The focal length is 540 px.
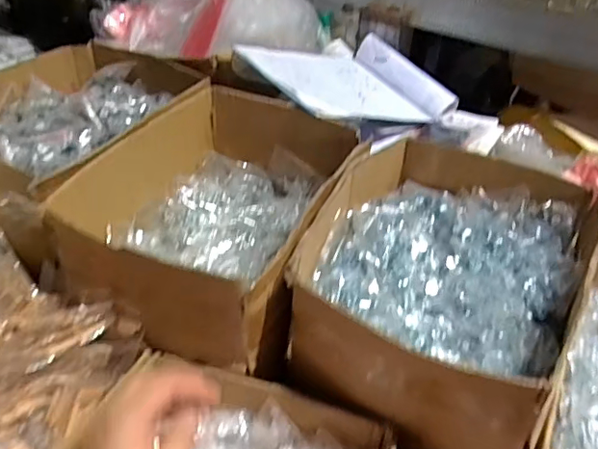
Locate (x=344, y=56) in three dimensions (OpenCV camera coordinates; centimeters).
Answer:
(8.4, -31.1, 99.5)

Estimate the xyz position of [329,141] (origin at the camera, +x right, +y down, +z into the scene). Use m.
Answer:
(0.041, -0.110, 0.711)

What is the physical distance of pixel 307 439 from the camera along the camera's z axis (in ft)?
1.779

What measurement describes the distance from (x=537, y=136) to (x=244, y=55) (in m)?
0.533

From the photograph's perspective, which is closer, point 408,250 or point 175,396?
point 175,396

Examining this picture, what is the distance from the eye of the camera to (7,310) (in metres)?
0.541

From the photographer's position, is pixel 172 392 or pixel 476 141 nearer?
pixel 172 392

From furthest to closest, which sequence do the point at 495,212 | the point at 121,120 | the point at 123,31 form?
1. the point at 123,31
2. the point at 121,120
3. the point at 495,212

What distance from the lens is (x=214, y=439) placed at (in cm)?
55.5

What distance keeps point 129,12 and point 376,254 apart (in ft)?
2.147

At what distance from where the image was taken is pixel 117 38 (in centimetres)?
94.6

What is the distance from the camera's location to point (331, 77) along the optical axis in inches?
33.81

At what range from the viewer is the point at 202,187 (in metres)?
0.762

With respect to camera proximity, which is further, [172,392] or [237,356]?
[237,356]

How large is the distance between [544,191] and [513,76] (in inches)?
20.49

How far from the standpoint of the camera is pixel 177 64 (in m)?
0.822

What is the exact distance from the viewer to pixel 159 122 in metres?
0.671

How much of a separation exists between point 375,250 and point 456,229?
126 mm

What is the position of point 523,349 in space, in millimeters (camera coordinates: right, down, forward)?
(227, 126, 538)

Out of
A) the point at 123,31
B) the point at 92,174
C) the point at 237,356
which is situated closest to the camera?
the point at 237,356

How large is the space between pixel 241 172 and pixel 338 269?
0.281 metres

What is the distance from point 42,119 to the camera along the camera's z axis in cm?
72.5

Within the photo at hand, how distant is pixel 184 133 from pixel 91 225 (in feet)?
0.620
